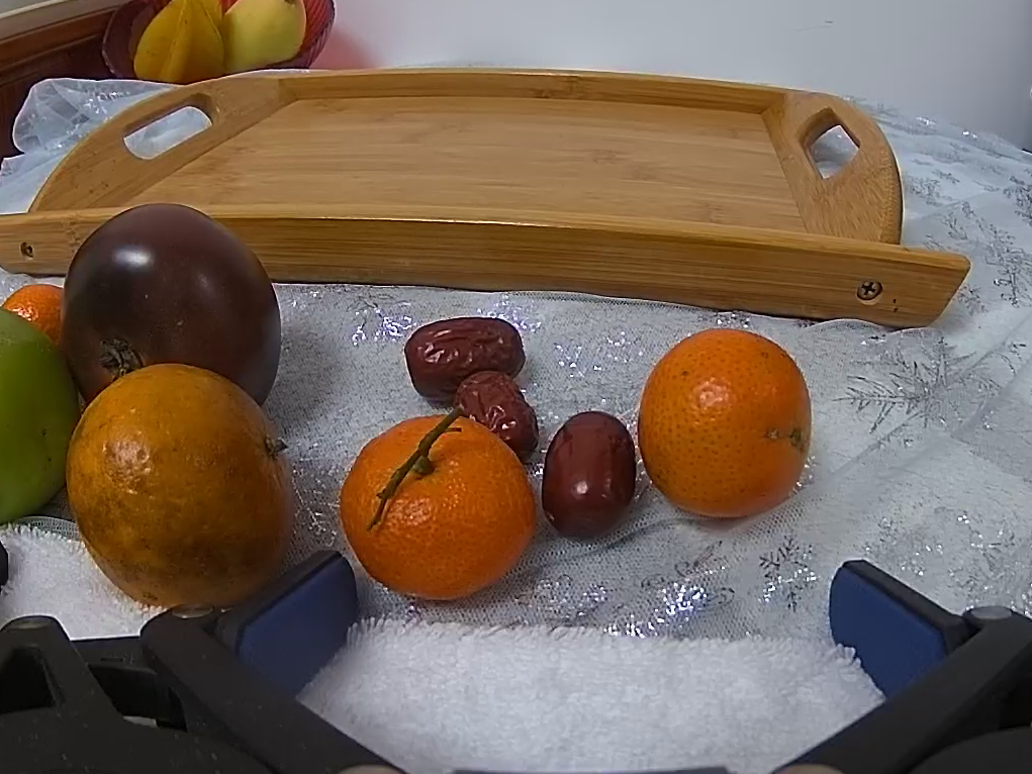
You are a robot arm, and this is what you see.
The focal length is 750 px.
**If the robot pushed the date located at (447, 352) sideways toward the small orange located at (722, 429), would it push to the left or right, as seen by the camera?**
right

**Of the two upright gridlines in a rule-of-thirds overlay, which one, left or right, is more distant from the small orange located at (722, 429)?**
left

